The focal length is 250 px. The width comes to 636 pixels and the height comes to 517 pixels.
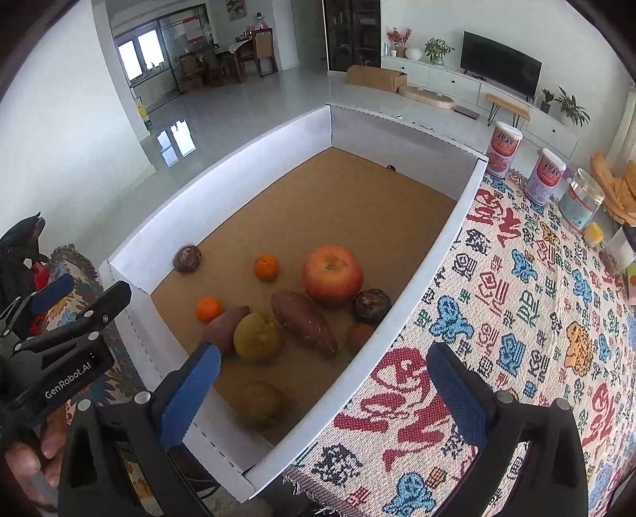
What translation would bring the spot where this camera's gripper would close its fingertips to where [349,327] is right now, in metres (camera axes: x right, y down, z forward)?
(0.029, 0.022, 0.134)

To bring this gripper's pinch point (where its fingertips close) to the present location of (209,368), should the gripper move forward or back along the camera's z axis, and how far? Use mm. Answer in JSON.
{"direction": "back", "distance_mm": 37}

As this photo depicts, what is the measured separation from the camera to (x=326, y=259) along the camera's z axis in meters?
0.25

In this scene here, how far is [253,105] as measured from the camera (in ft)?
6.91

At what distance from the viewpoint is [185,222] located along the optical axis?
30.1cm

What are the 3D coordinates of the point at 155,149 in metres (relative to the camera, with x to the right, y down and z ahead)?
(-1.710, -1.275, 1.846)

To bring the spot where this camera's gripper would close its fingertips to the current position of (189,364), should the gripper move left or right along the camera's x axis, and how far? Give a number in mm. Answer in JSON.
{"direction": "left", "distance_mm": 54}

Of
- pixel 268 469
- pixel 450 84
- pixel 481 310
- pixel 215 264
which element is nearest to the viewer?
pixel 268 469

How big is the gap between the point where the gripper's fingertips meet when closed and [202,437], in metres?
0.12

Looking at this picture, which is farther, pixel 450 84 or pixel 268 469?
pixel 450 84

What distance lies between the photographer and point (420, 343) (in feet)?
0.83

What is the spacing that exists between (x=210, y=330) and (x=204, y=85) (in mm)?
5076

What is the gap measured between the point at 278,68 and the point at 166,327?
4372 millimetres

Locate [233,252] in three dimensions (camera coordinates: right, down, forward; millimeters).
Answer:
(-126, -31, 332)

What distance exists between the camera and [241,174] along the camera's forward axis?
0.34 meters

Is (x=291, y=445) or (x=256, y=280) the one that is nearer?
(x=291, y=445)

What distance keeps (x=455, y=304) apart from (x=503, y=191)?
1.017 feet

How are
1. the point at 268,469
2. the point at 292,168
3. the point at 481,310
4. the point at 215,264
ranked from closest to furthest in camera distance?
the point at 268,469
the point at 481,310
the point at 215,264
the point at 292,168

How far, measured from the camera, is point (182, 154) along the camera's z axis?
1.65 meters

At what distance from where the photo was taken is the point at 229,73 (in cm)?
285.0

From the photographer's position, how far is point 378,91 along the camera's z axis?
2.08 metres

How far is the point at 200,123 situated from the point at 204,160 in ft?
3.32

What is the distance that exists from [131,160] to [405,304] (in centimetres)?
204.6

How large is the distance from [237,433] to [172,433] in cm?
15.4

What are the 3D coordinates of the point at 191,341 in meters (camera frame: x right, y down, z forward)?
(-0.161, 0.083, 0.266)

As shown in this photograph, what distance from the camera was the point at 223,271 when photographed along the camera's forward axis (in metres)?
0.32

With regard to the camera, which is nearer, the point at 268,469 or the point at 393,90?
the point at 268,469
